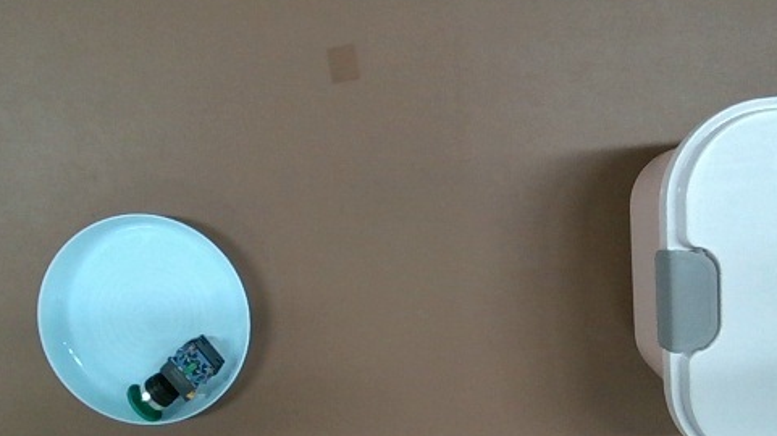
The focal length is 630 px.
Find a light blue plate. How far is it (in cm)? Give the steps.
Position in the image: (139, 285)
Edges: (39, 319), (249, 319)
Size in pixels = 249 − 39 = 210 px
Actual size ≈ 18.6 cm
Distance = focal length × actual size ÷ size in pixels = 630 × 18.6 ÷ 210 = 55.8 cm
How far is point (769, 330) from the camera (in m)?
0.387
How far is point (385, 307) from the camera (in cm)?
54.9
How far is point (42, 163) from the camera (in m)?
0.541
